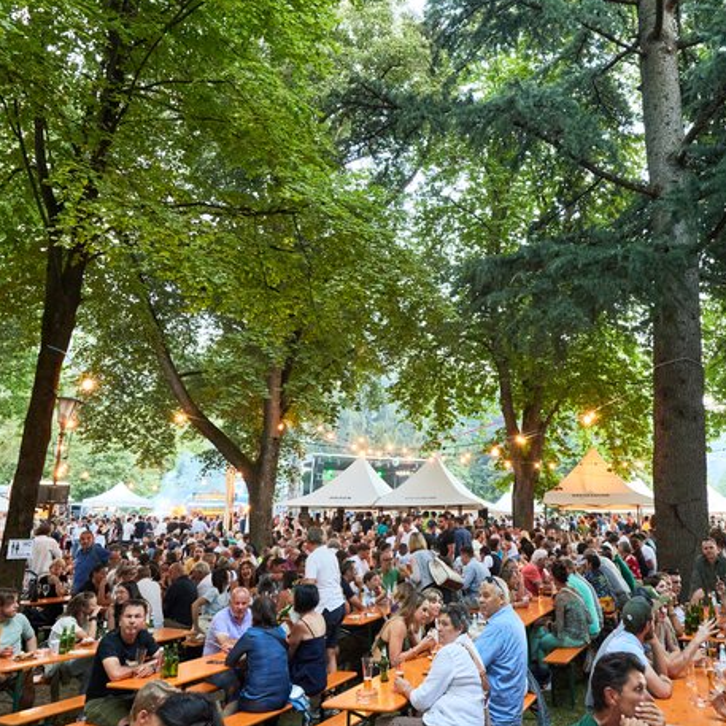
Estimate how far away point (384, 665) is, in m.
5.422
